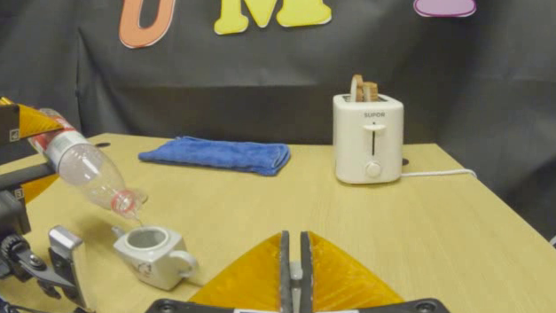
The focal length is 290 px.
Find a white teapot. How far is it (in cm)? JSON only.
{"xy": [155, 254], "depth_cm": 22.4}
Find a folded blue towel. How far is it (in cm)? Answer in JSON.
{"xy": [215, 154], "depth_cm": 68.5}
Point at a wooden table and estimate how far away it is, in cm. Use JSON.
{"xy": [437, 245], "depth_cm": 31.3}
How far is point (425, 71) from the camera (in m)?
0.695
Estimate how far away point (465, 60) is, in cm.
64.1
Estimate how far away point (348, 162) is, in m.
0.535
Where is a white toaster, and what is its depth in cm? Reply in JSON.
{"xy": [368, 136], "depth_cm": 51.1}
